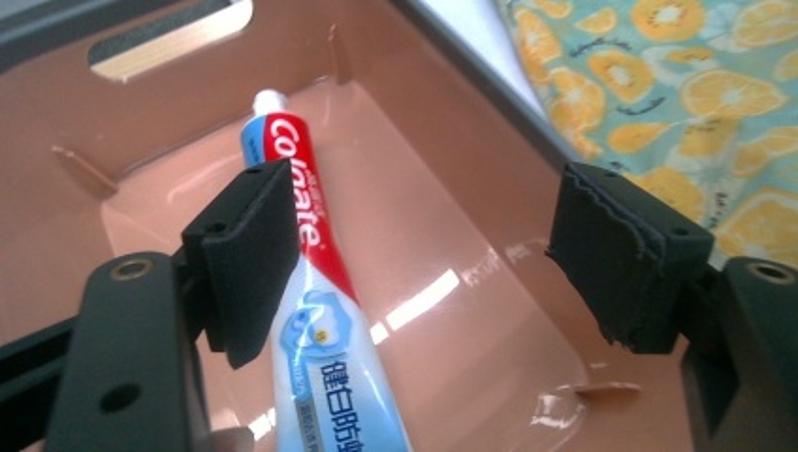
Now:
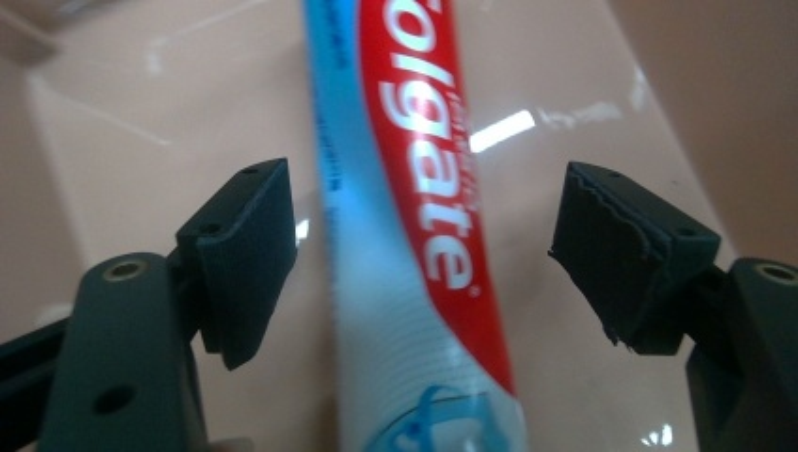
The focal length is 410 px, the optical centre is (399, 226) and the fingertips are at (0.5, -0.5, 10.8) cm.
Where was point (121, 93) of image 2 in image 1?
[151, 208]
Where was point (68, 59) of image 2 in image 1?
[123, 195]
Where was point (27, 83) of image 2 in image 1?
[100, 208]
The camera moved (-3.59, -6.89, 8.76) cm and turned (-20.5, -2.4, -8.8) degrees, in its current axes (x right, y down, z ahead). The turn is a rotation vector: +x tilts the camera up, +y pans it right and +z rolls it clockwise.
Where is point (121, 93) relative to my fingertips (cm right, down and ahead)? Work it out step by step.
In image 1: (151, 208)
Lens distortion: small
With the camera's turn undone = (151, 208) rotated by (20.5, 2.4, 8.8) degrees = (168, 14)
Shift in y = 14 - 93 = -79 px
Pixels from centre = 14 - 226 = -212 px
Depth = (focal length * move down - pixels from centre * move ahead) / shift = (410 * (-6.89) - (-212) * 8.76) / (-79) = (-2824.9 - (-1857.12)) / (-79) = -967.78 / (-79) = 12.3 cm
Right of the camera = (x - centre x) * depth / focal length = (121 - 399) * 12.3 / 410 = -8.3 cm
Down from the camera = (y - centre y) * depth / focal length = (93 - 226) * 12.3 / 410 = -4.0 cm
From the fingertips = (right, down, depth) - fingertips = (-8.3, -4.0, 12.3) - (0.5, -0.5, 10.8) = (-8.8, -3.5, 1.5) cm
Between the fingers? no
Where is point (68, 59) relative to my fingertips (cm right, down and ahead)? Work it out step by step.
In image 1: (123, 195)
Lens distortion: small
With the camera's turn undone = (123, 195) rotated by (20.5, 2.4, 8.8) degrees = (137, -7)
Shift in x = 137 - 68 = 69 px
Pixels from centre = 137 - 399 = -262 px
Depth = (focal length * move right - pixels from centre * move ahead) / shift = (410 * (-3.59) - (-262) * 8.76) / 69 = (-1471.9 - (-2295.12)) / 69 = 823.22 / 69 = 11.9 cm
Right of the camera = (x - centre x) * depth / focal length = (68 - 399) * 11.9 / 410 = -9.6 cm
Down from the camera = (y - centre y) * depth / focal length = (59 - 226) * 11.9 / 410 = -4.8 cm
From the fingertips = (right, down, depth) - fingertips = (-9.6, -4.8, 11.9) - (0.5, -0.5, 10.8) = (-10.1, -4.3, 1.1) cm
Between the fingers? no
